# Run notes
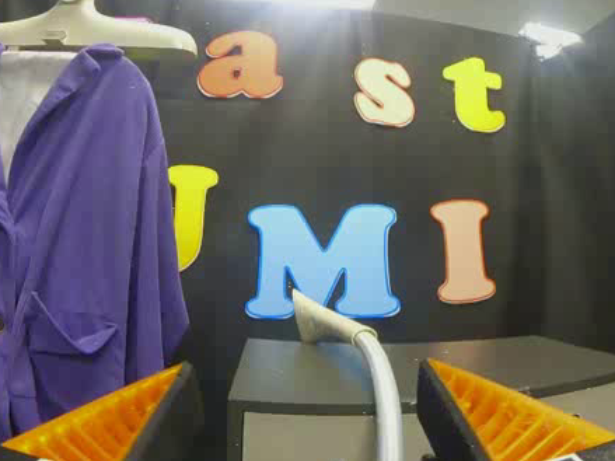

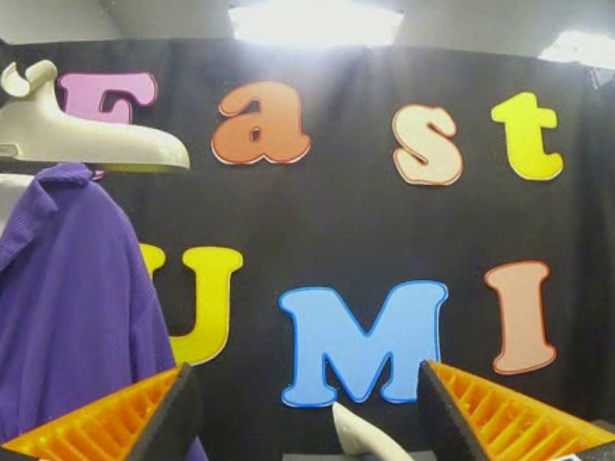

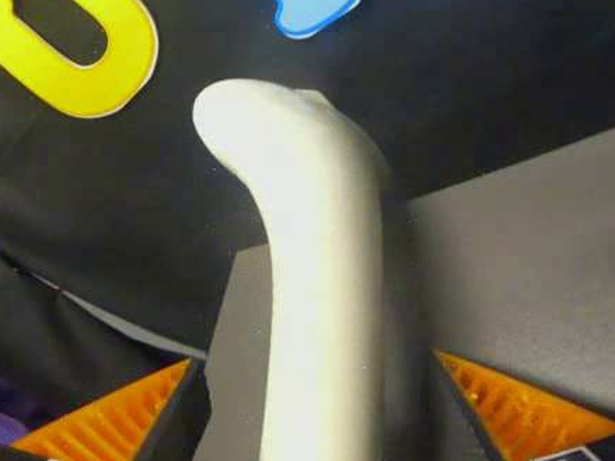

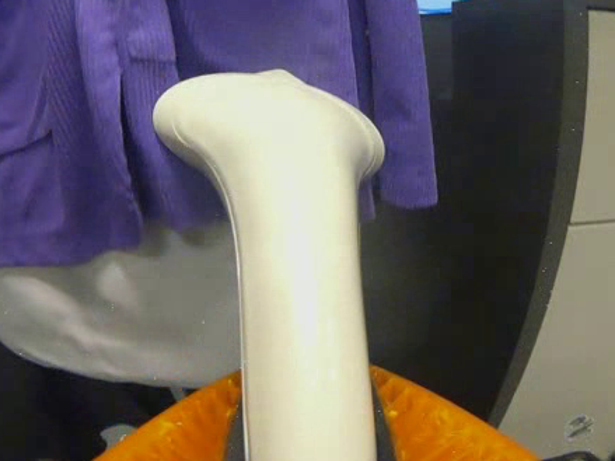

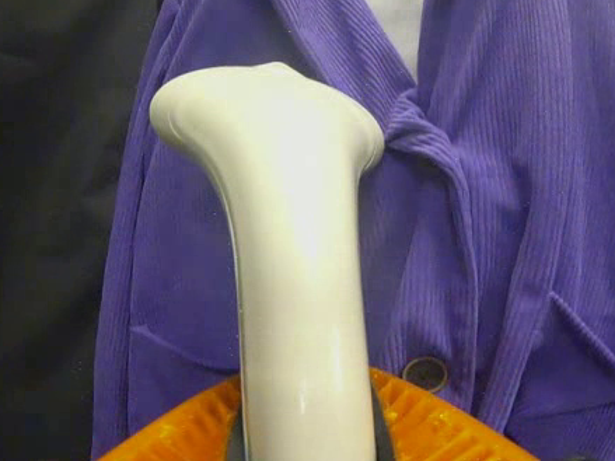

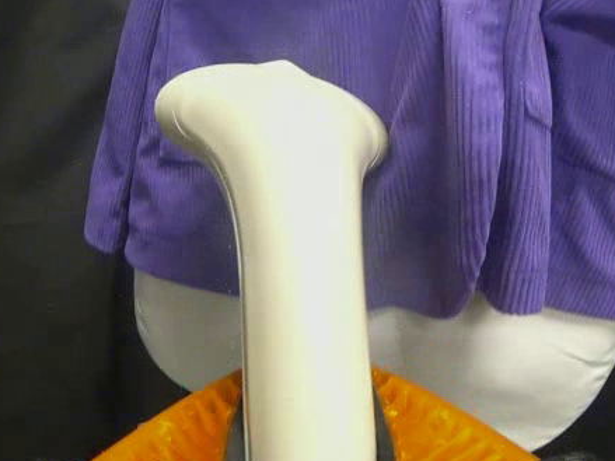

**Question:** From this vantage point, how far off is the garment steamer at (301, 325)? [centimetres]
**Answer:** 11.3cm.

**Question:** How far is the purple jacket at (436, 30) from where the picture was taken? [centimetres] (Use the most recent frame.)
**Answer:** 17.2cm.

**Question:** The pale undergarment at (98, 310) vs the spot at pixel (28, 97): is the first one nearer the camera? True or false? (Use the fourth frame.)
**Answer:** False.

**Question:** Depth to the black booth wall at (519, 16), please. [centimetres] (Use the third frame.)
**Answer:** 37.5cm.

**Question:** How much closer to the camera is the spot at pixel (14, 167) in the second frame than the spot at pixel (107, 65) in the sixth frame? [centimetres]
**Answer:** 31.3cm.

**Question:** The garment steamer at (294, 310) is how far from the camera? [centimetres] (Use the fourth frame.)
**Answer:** 11.6cm.

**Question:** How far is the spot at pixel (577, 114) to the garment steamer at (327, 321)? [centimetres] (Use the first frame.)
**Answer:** 91.3cm.

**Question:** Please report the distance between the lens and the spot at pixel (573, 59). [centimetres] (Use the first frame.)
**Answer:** 105.7cm.

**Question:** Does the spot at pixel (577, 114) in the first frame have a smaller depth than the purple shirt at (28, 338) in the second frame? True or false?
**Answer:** False.

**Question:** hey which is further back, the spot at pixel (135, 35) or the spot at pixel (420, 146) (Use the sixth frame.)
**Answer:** The spot at pixel (135, 35).

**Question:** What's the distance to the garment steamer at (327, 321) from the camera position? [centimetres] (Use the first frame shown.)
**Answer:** 70.2cm.

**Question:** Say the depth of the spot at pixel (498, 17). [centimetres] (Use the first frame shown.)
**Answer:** 266.2cm.

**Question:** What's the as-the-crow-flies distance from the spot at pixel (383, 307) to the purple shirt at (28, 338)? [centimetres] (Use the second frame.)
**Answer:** 71.5cm.

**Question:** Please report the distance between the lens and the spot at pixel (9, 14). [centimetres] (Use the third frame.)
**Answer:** 49.6cm.

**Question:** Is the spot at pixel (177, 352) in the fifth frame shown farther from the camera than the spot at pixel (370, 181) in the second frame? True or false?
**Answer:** False.

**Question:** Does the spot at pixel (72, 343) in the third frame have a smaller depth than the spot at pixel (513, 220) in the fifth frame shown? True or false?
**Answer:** False.

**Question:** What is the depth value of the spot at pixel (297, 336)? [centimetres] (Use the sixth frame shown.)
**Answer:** 11.1cm.

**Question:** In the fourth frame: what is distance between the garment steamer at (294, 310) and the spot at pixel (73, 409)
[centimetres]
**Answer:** 108.4cm.

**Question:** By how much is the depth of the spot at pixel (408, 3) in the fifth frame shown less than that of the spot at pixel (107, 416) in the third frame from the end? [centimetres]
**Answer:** 76.3cm.

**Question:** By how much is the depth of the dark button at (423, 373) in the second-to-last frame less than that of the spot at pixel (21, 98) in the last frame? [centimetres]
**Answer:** 43.7cm.

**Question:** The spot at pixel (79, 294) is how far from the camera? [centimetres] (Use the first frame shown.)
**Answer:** 45.3cm.

